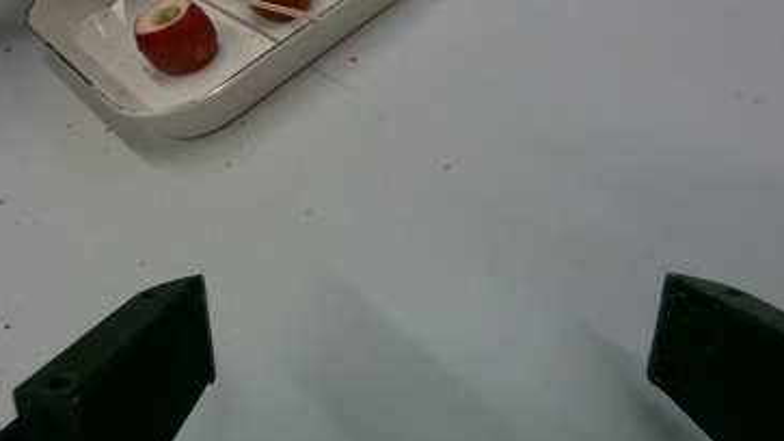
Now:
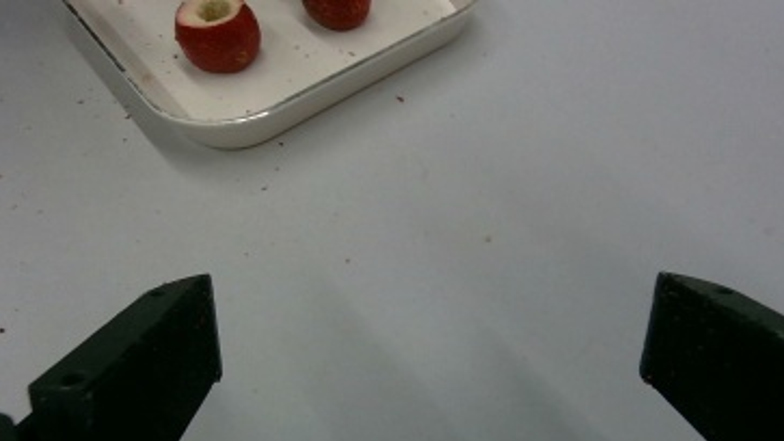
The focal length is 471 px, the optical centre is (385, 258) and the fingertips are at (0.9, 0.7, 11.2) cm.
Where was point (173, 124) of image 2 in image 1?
[140, 122]
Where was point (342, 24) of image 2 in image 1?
[292, 13]
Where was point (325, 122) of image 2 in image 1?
[283, 94]
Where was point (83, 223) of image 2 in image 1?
[72, 225]
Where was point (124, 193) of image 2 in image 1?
[106, 193]
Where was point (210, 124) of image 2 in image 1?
[168, 111]
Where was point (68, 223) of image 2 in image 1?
[60, 228]
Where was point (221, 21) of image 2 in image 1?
[171, 22]
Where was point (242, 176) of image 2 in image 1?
[209, 158]
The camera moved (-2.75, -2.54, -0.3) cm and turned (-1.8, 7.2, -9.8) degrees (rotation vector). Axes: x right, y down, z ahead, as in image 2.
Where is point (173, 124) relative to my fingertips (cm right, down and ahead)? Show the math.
Same point in image 1: (140, 122)
Lens distortion: small
With the camera's turn undone = (140, 122) rotated by (1.8, -7.2, 9.8) degrees = (87, 46)
Disparity in x = 87 - 173 = -86 px
Pixels from centre = 87 - 385 = -298 px
Depth = (focal length * move right - pixels from centre * move ahead) / disparity = (471 * (-2.75) - (-298) * (-0.3)) / (-86) = (-1295.25 - 89.4) / (-86) = -1384.65 / (-86) = 16.1 cm
Right of the camera = (x - centre x) * depth / focal length = (173 - 385) * 16.1 / 471 = -7.2 cm
Down from the camera = (y - centre y) * depth / focal length = (124 - 258) * 16.1 / 471 = -4.6 cm
Offset = (right, down, depth) - fingertips = (-7.2, -4.6, 16.1) - (0.9, 0.7, 11.2) = (-8.1, -5.3, 4.9) cm
Is that point where the fingertips would close? no
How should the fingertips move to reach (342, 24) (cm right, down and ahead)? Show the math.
Same point in image 1: (292, 13)
Lens distortion: small
With the camera's turn undone = (292, 13) rotated by (1.8, -7.2, 9.8) degrees = (274, -31)
Disparity in x = 274 - 342 = -68 px
Pixels from centre = 274 - 385 = -111 px
Depth = (focal length * move right - pixels from centre * move ahead) / disparity = (471 * (-2.75) - (-111) * (-0.3)) / (-68) = (-1295.25 - 33.3) / (-68) = -1328.55 / (-68) = 19.5 cm
Right of the camera = (x - centre x) * depth / focal length = (342 - 385) * 19.5 / 471 = -1.8 cm
Down from the camera = (y - centre y) * depth / focal length = (24 - 258) * 19.5 / 471 = -9.7 cm
Offset = (right, down, depth) - fingertips = (-1.8, -9.7, 19.5) - (0.9, 0.7, 11.2) = (-2.7, -10.4, 8.3) cm
Is that point where the fingertips would close? no
